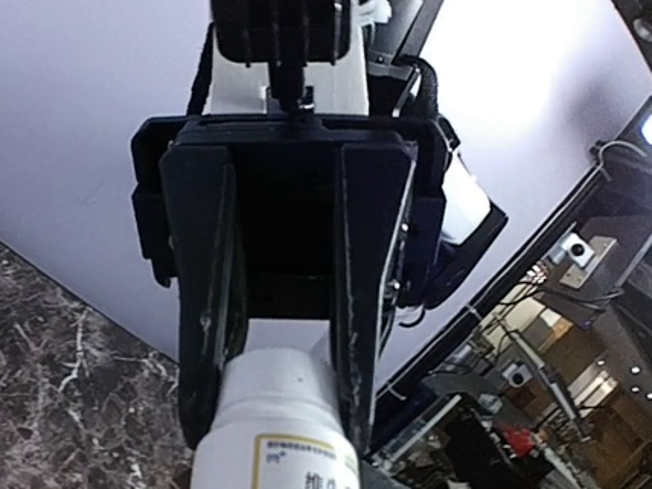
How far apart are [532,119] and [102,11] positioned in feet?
2.220

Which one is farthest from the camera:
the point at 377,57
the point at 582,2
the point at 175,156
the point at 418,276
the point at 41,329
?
the point at 582,2

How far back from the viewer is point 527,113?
2.634 feet

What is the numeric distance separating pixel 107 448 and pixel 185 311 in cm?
48.1

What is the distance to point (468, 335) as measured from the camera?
90.3 centimetres

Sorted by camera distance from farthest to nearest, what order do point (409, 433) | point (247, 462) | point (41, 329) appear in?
point (409, 433) > point (41, 329) > point (247, 462)

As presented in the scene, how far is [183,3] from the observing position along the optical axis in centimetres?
65.5

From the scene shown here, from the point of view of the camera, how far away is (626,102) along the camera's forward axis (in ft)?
2.726

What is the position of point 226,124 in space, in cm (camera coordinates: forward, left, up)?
(16.1, 3.1, 3.8)

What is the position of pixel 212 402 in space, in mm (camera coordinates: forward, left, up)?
(103, 23, -33)

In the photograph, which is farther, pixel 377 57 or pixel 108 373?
pixel 108 373

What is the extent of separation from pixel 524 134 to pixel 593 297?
11.14 inches

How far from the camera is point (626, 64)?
2.644ft

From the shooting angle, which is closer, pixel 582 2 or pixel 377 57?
pixel 377 57

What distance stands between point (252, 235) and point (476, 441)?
3.757m

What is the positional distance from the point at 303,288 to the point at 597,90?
0.852 meters

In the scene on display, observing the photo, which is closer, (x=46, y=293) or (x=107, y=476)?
(x=107, y=476)

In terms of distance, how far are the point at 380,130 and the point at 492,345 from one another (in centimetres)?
86.7

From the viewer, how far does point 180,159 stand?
0.448 feet

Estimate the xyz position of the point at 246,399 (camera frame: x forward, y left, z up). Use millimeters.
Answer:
(98, 15, -30)

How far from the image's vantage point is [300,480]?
82 mm

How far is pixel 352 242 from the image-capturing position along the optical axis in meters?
0.125

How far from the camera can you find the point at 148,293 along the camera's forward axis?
0.785 m
